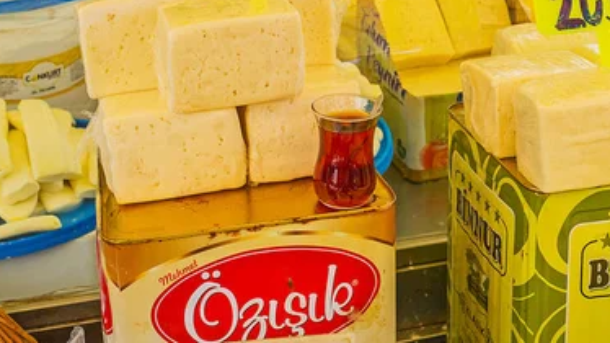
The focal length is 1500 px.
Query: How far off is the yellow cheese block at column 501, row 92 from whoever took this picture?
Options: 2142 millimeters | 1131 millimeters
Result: 1131 millimeters
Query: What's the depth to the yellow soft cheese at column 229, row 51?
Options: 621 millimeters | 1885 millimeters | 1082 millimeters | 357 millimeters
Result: 1082 millimeters
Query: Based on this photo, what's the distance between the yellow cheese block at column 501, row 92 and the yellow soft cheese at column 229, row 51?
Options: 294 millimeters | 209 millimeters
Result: 209 millimeters
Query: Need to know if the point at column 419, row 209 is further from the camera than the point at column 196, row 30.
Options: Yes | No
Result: Yes
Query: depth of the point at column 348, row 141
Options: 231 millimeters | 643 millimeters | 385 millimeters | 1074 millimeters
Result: 1074 millimeters
